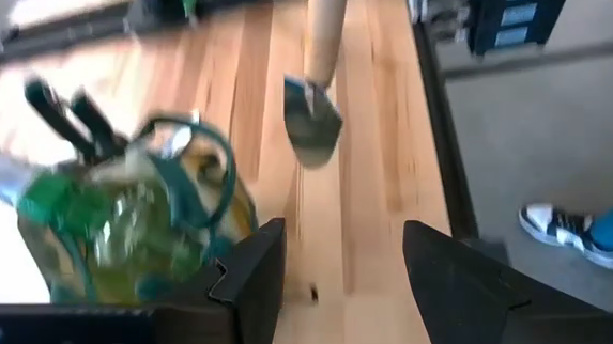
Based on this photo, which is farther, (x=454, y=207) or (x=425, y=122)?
(x=425, y=122)

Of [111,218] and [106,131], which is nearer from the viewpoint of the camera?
[111,218]

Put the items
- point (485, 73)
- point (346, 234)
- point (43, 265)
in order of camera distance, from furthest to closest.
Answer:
point (485, 73), point (346, 234), point (43, 265)

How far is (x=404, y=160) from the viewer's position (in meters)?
0.345

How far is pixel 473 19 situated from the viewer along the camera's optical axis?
54.7 centimetres

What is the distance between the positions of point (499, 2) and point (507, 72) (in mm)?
979

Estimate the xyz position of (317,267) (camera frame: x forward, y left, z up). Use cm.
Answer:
(32.0, -1.0, -8.9)

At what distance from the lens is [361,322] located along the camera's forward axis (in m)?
0.288

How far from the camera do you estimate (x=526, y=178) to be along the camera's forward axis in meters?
1.120

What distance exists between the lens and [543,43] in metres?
0.557

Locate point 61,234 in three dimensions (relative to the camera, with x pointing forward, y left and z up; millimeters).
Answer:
(226, 160, -41)

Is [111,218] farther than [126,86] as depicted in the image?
No

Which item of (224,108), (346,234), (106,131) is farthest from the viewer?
(224,108)

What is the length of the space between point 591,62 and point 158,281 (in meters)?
1.625

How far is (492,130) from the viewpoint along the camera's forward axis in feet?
4.049

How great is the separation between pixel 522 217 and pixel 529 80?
57.2 centimetres

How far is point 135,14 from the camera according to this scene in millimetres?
565

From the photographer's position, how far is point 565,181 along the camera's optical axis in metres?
1.083

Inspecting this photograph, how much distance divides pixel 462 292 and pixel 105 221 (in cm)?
23.2

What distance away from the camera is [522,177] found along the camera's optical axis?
112.7cm

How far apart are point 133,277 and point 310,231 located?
16.4 centimetres

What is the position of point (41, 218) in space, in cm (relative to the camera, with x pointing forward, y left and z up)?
(22.1, 16.9, -3.0)

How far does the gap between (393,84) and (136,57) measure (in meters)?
0.411
